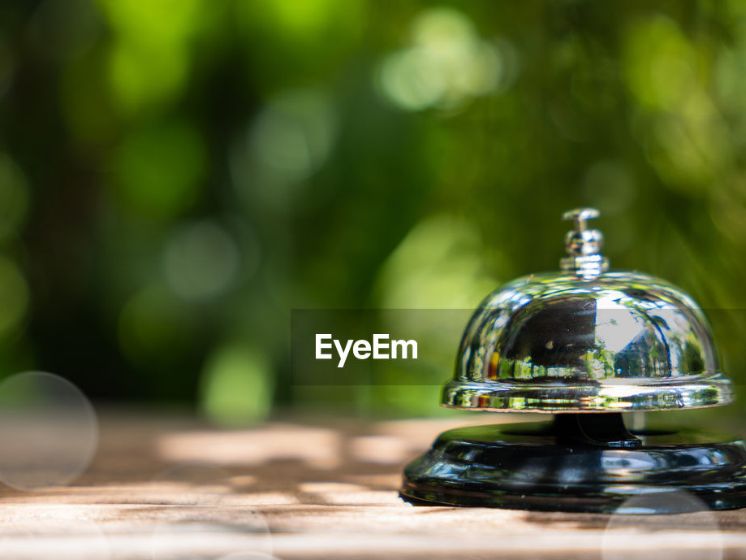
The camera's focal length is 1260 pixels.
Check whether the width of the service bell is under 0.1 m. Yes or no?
Yes
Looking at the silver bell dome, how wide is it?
~0.057 m
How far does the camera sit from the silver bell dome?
~0.279 m
